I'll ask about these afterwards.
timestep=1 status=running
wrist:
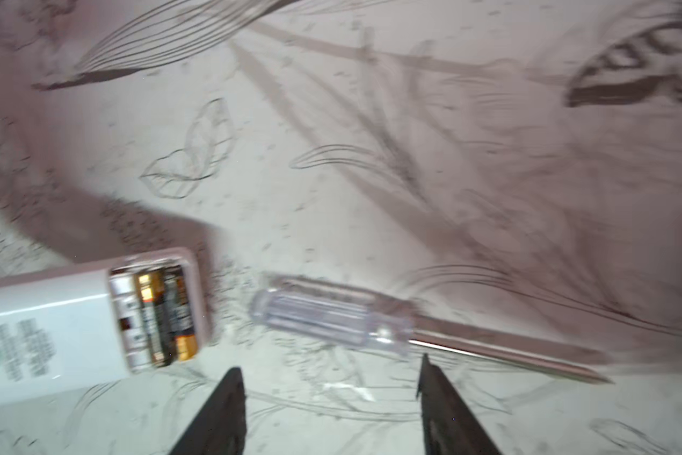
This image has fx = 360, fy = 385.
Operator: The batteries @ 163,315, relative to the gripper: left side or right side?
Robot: left
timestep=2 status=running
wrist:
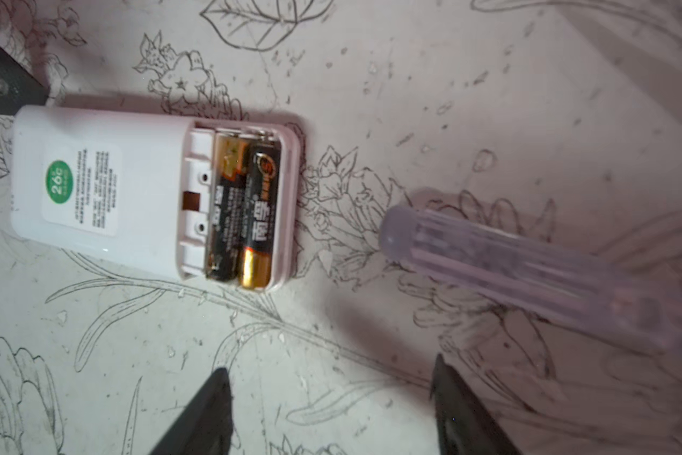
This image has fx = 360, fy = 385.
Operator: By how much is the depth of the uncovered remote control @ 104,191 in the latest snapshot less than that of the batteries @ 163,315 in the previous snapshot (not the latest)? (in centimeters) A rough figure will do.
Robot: 4
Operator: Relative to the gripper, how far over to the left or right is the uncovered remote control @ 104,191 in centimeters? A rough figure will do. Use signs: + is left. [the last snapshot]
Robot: +8
